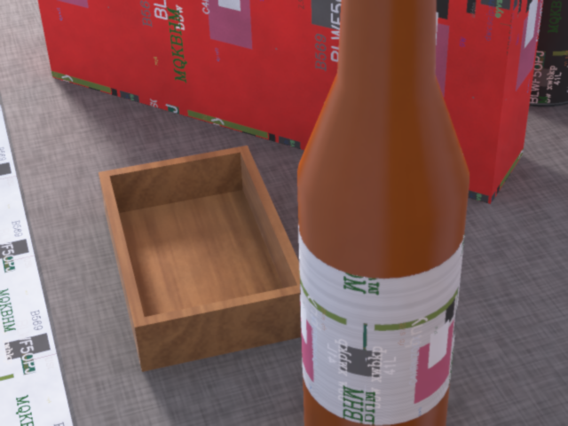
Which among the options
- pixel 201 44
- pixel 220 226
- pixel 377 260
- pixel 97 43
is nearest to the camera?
pixel 377 260

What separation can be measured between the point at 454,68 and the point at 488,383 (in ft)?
0.539

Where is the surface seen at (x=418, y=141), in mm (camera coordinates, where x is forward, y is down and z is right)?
(335, -23, 43)

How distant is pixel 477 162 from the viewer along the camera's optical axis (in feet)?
1.844

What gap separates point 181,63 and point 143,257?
14.3 cm

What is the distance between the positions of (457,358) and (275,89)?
0.202 metres

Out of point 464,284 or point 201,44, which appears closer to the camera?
point 464,284

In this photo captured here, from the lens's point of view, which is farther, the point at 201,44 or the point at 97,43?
the point at 97,43

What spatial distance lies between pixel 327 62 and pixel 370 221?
0.247 meters

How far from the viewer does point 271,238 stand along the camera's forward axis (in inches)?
20.80

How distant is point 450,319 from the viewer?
0.387 m

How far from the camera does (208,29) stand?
0.604m

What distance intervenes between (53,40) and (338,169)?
1.261 ft

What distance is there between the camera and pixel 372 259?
0.352 meters

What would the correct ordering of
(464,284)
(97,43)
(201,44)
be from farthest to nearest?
(97,43) → (201,44) → (464,284)

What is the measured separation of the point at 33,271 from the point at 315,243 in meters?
1.308

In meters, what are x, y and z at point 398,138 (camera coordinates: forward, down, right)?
(0.333, -0.024, 0.037)

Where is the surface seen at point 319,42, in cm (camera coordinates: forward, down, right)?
(56.9, -9.3, 2.0)

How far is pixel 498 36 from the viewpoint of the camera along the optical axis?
513mm

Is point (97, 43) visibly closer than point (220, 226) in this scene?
No

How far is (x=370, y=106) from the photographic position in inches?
13.03

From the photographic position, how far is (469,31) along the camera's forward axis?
0.520 meters

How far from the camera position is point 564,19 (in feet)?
1.998
